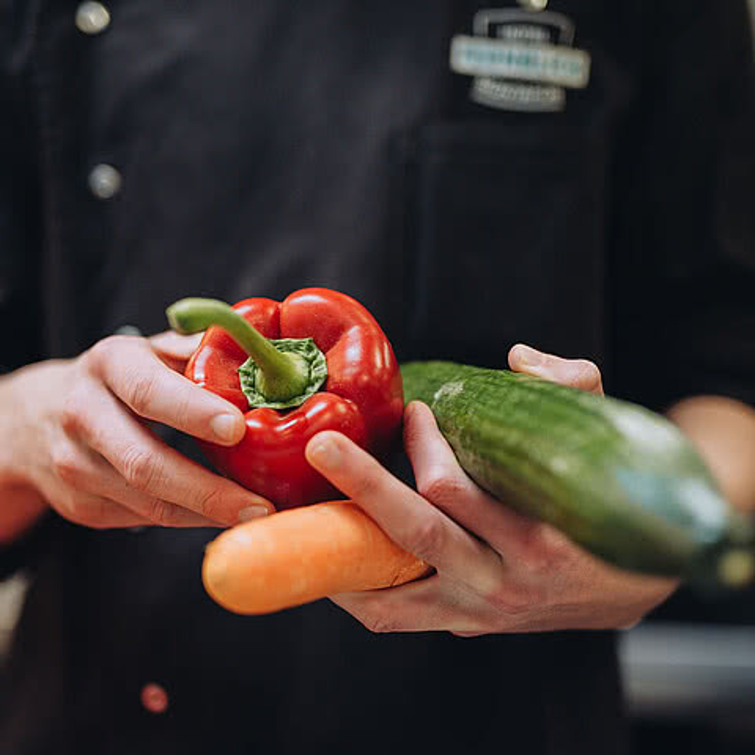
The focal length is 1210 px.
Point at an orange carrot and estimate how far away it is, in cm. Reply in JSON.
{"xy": [304, 559], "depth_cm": 45.4}
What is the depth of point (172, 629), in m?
0.679
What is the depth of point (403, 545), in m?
0.471
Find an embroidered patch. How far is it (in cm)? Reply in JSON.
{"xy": [521, 60], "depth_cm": 67.1}
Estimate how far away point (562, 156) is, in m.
0.679
